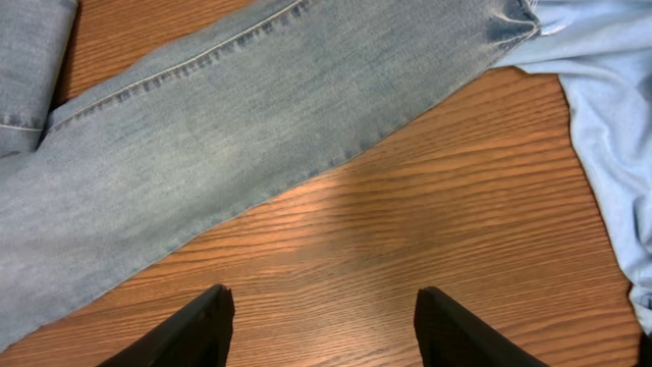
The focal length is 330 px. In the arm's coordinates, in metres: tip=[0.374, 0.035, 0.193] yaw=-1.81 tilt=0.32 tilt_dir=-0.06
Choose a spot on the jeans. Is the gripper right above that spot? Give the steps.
Jeans: at (257, 102)
Going straight down, the gripper lands at: (337, 196)
Error right in the picture ≈ -0.072 m
Error up in the picture ≈ 0.082 m
Picture right, in the arm's axes = (cos(yaw), sin(yaw)) = (cos(-1.81), sin(-1.81)) = (-0.237, -0.972)
Picture up, in the arm's axes = (-sin(yaw), cos(yaw)) = (0.972, -0.237)
Move = error right × picture right + error up × picture up = -0.072 × (-0.237, -0.972) + 0.082 × (0.972, -0.237) = (0.097, 0.051) m
Goal = tip + move = (0.374, 0.035) + (0.097, 0.051) = (0.471, 0.086) m
Distance to move = √(0.097² + 0.051²) = 0.110 m
Lined up (within 0.02 m)? 0.110 ≥ 0.02, so no
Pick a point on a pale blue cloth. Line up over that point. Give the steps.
Pale blue cloth: at (592, 47)
Going straight down, the gripper lands at: (337, 196)
Error right in the picture ≈ 0.192 m
Error up in the picture ≈ 0.119 m
Picture right, in the arm's axes = (cos(yaw), sin(yaw)) = (cos(-1.81), sin(-1.81)) = (-0.237, -0.972)
Picture up, in the arm's axes = (-sin(yaw), cos(yaw)) = (0.972, -0.237)
Move = error right × picture right + error up × picture up = 0.192 × (-0.237, -0.972) + 0.119 × (0.972, -0.237) = (0.070, -0.215) m
Goal = tip + move = (0.374, 0.035) + (0.070, -0.215) = (0.444, -0.180) m
Distance to move = √(0.070² + (-0.215)²) = 0.226 m
Lined up to begin with (within 0.02 m)? 0.226 ≥ 0.02, so no
